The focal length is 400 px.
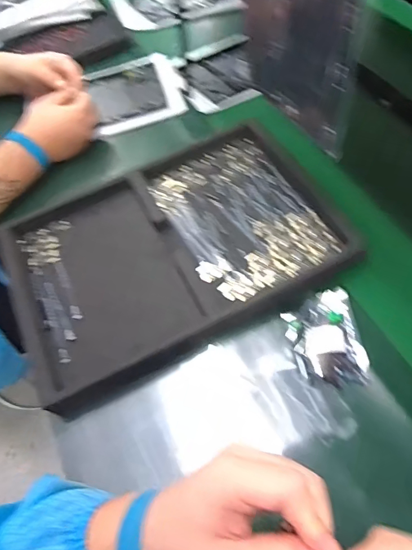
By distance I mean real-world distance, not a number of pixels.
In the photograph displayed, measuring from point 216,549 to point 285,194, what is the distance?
465 millimetres

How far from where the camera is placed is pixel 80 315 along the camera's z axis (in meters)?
0.520

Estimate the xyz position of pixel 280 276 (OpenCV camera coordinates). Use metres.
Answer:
(0.097, 0.002, 0.515)

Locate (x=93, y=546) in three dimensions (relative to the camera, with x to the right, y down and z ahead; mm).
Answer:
(-73, 177, 259)

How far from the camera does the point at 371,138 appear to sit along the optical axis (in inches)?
29.11

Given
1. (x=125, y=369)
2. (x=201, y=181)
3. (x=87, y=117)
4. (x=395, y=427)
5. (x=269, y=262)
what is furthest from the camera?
(x=87, y=117)

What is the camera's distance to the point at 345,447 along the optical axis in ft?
1.323

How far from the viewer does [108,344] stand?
492mm

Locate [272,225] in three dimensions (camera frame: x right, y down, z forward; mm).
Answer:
(92, -68, 554)

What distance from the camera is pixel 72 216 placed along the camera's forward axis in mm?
608

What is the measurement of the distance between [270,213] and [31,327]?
0.347 m

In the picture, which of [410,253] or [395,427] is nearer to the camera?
[395,427]

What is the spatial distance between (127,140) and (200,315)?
378 millimetres

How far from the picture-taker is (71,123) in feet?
2.191

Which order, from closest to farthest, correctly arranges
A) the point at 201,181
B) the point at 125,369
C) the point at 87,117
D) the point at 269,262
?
1. the point at 125,369
2. the point at 269,262
3. the point at 201,181
4. the point at 87,117

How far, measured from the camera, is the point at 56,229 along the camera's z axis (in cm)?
59.7

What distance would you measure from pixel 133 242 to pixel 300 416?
0.317 metres

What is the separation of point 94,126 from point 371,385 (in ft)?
1.935

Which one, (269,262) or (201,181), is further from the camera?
(201,181)

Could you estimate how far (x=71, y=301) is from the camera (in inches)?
20.93

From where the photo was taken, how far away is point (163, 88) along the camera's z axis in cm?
76.0

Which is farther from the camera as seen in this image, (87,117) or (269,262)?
(87,117)

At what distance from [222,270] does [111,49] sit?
629mm
